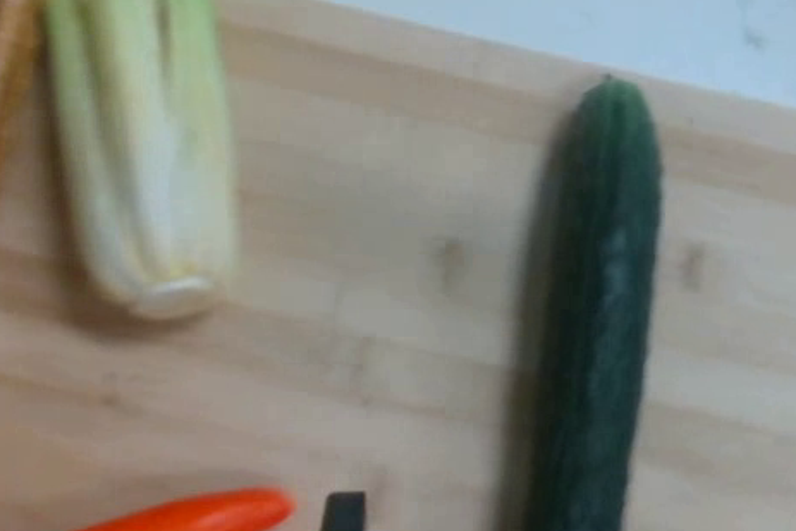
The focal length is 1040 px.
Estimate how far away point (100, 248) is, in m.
0.362
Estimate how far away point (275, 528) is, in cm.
37.4
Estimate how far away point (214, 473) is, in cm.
37.9
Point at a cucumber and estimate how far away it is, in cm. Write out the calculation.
Location: (607, 217)
Edge pixels: (538, 379), (641, 389)
Size in the image = √((641 - 538)² + (389 - 379)²) = 103 px
True size ≈ 4.0 cm
Distance from the camera = focal length × true size / size in the image = 1040 × 4.0 / 103 = 40.4 cm
